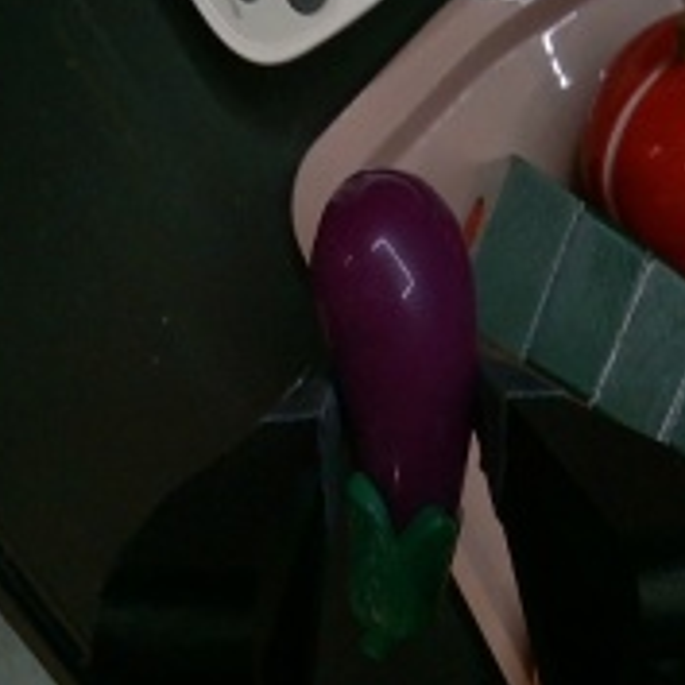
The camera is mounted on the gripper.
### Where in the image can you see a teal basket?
I can't spot any teal basket.

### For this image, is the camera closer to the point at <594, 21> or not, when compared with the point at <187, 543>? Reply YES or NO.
NO

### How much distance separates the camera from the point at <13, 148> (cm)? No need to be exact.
20 cm

